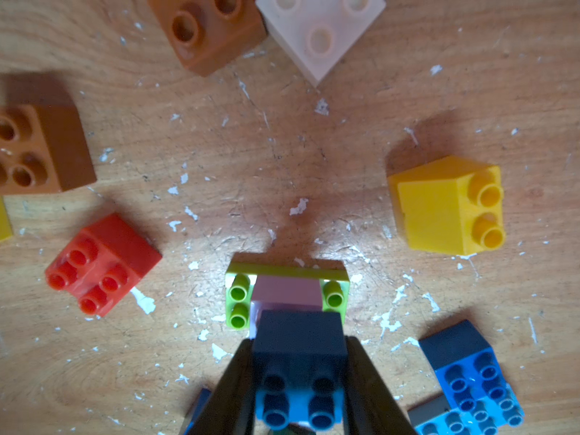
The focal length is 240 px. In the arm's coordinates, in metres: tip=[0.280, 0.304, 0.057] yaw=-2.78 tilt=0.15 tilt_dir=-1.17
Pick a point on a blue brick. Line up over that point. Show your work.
Blue brick: at (299, 398)
Going straight down, the gripper lands at: (301, 350)
Offset right in the picture ~ 0.000 m
Offset up in the picture ~ 0.002 m
Picture right, in the arm's axes = (cos(yaw), sin(yaw)) = (cos(-2.78), sin(-2.78)) = (-0.935, -0.354)
Picture up, in the arm's axes = (-sin(yaw), cos(yaw)) = (0.354, -0.935)
Move = offset right * picture right + offset up * picture up = 0.000 * (-0.935, -0.354) + 0.002 * (0.354, -0.935) = (0.001, -0.002) m
New position = tip + move = (0.280, 0.304) + (0.001, -0.002) = (0.281, 0.302) m
Length of the move = sqrt(0.001**2 + (-0.002)**2) = 0.002 m
Lined up before moving (within 0.02 m)? 0.002 < 0.02, so yes
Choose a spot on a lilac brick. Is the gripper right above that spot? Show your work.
Lilac brick: at (285, 291)
Going straight down, the gripper lands at: (301, 350)
Offset right in the picture ~ -0.008 m
Offset up in the picture ~ 0.012 m
Picture right, in the arm's axes = (cos(yaw), sin(yaw)) = (cos(-2.78), sin(-2.78)) = (-0.935, -0.354)
Picture up, in the arm's axes = (-sin(yaw), cos(yaw)) = (0.354, -0.935)
Move = offset right * picture right + offset up * picture up = -0.008 * (-0.935, -0.354) + 0.012 * (0.354, -0.935) = (0.012, -0.008) m
New position = tip + move = (0.280, 0.304) + (0.012, -0.008) = (0.292, 0.296) m
Length of the move = sqrt(0.012**2 + (-0.008)**2) = 0.014 m
Lined up (within 0.02 m)? 0.014 < 0.02, so yes
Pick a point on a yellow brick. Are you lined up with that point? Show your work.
Yellow brick: at (449, 207)
Going straight down, the gripper lands at: (301, 350)
Offset right in the picture ~ 0.057 m
Offset up in the picture ~ 0.050 m
Picture right, in the arm's axes = (cos(yaw), sin(yaw)) = (cos(-2.78), sin(-2.78)) = (-0.935, -0.354)
Picture up, in the arm's axes = (-sin(yaw), cos(yaw)) = (0.354, -0.935)
Move = offset right * picture right + offset up * picture up = 0.057 * (-0.935, -0.354) + 0.050 * (0.354, -0.935) = (-0.036, -0.067) m
New position = tip + move = (0.280, 0.304) + (-0.036, -0.067) = (0.244, 0.237) m
Length of the move = sqrt((-0.036)**2 + (-0.067)**2) = 0.076 m
Lined up (within 0.02 m)? 0.076 >= 0.02, so no
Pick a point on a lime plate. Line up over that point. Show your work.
Lime plate: at (238, 302)
Going straight down, the gripper lands at: (301, 350)
Offset right in the picture ~ -0.033 m
Offset up in the picture ~ -0.002 m
Picture right, in the arm's axes = (cos(yaw), sin(yaw)) = (cos(-2.78), sin(-2.78)) = (-0.935, -0.354)
Picture up, in the arm's axes = (-sin(yaw), cos(yaw)) = (0.354, -0.935)
Move = offset right * picture right + offset up * picture up = -0.033 * (-0.935, -0.354) + (-0.002) * (0.354, -0.935) = (0.030, 0.014) m
New position = tip + move = (0.280, 0.304) + (0.030, 0.014) = (0.310, 0.318) m
Length of the move = sqrt(0.030**2 + 0.014**2) = 0.033 m
Lined up before moving (within 0.02 m)? 0.033 >= 0.02, so no
